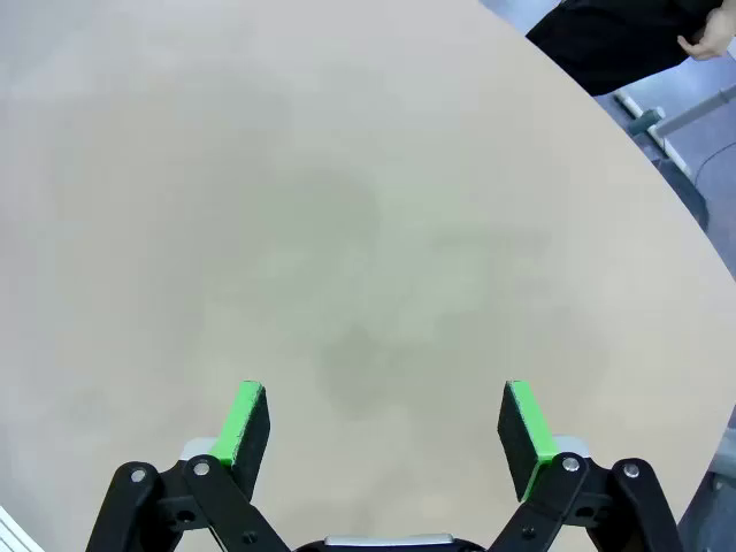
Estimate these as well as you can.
[INFO] the spot at pixel 96,297 vs the spot at pixel 355,17 farther: The spot at pixel 355,17
[INFO] distance from camera to the spot at pixel 155,393: 23.6 cm
[INFO] deeper of the spot at pixel 613,176 and the spot at pixel 464,489: The spot at pixel 613,176
[INFO] the spot at pixel 197,380 range from camera: 24.2 cm
[INFO] estimated depth of the spot at pixel 361,507: 24.9 cm
[INFO] line length the spot at pixel 96,297 to the spot at pixel 155,393: 7.6 cm
